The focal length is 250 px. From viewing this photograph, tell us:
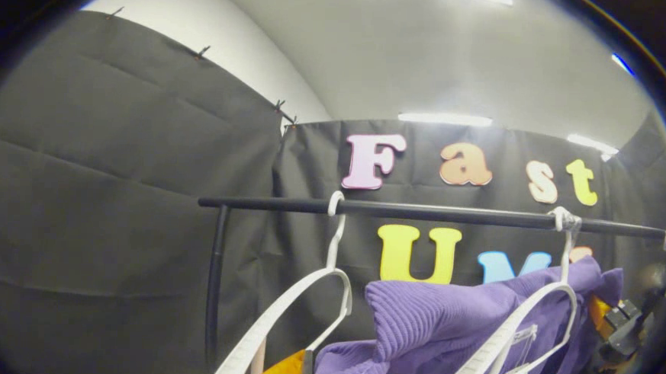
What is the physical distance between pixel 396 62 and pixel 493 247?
2455 millimetres

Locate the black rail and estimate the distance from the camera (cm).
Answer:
[435,213], 25.0 cm

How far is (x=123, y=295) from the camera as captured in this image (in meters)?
0.481

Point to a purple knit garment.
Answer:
[435, 311]

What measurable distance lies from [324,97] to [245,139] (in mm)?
2576

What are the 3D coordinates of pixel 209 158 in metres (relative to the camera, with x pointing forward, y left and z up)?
(0.993, 0.546, 0.166)

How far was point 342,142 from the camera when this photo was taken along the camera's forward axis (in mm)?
1420

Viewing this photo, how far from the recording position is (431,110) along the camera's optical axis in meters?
3.020

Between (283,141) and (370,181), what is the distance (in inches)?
26.30

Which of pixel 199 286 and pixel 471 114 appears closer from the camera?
pixel 199 286

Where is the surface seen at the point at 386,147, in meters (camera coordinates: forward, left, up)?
(1.314, -0.294, 0.254)

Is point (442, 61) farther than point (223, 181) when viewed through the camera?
Yes

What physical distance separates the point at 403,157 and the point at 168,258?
120.2 cm

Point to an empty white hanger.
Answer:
(290, 321)

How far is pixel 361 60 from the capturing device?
99.72 inches

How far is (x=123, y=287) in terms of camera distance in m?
0.491

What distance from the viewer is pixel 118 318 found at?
427mm

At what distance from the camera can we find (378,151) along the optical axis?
134.0 cm

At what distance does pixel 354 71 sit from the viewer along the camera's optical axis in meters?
2.777

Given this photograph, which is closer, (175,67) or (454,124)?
(175,67)
